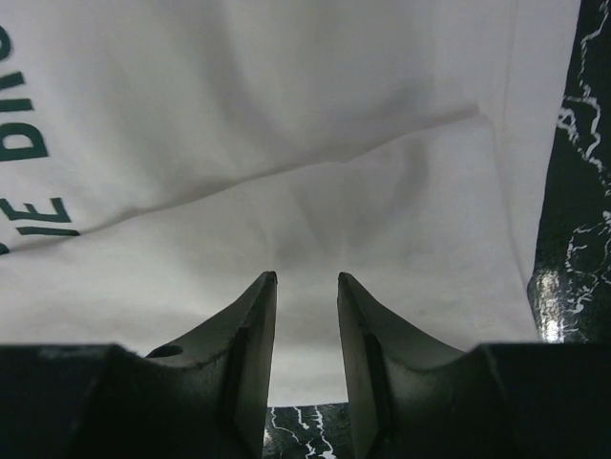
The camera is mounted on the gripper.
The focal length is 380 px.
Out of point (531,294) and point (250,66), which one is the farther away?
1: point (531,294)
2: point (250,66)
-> 1
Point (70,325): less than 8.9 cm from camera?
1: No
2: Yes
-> 1
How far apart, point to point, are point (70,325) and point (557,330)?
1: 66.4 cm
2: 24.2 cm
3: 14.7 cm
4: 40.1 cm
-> 2
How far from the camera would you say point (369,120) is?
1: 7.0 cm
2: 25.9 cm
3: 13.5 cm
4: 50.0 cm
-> 3
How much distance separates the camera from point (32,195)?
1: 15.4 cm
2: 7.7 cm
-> 1
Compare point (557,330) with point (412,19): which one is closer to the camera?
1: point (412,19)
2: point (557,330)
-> 1
